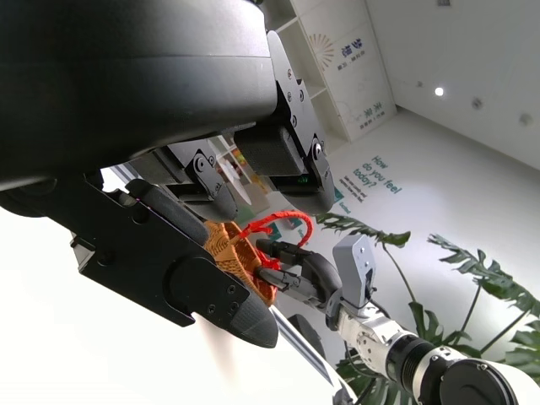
1. the surface at (444, 305) or the surface at (499, 141) nearer to camera
A. the surface at (499, 141) B. the surface at (444, 305)
B. the surface at (444, 305)
2. Camera-to-surface at (400, 37) range?
A. 4.9 meters B. 10.8 meters C. 3.3 meters D. 7.2 meters
C. 3.3 meters
3. Range to the surface at (442, 173)?
A. 3.2 meters B. 1.9 meters
A. 3.2 meters
4. Distance of the surface at (236, 368) from the lens?
A. 0.2 meters B. 0.3 meters C. 0.5 meters D. 0.8 meters
C. 0.5 meters
5. What distance is the surface at (483, 160) from the camera at?
A. 3.1 meters B. 1.4 meters C. 2.1 meters D. 4.6 meters
A. 3.1 meters
6. How distant is the surface at (522, 51) from the surface at (400, 37)?
A. 2.1 meters B. 1.3 meters C. 3.3 meters
B. 1.3 meters
7. Please report the distance between the lens and the surface at (522, 51).
A. 2.2 meters B. 1.0 meters
A. 2.2 meters
